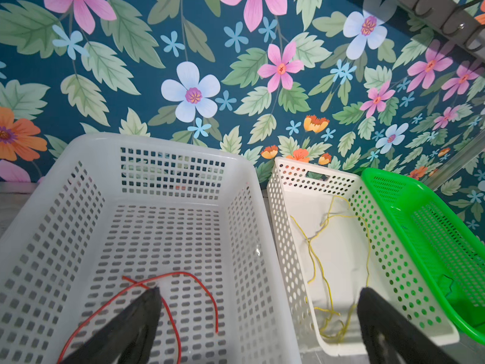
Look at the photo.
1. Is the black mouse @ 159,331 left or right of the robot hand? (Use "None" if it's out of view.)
None
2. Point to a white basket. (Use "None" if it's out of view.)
86,148
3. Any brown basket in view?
No.
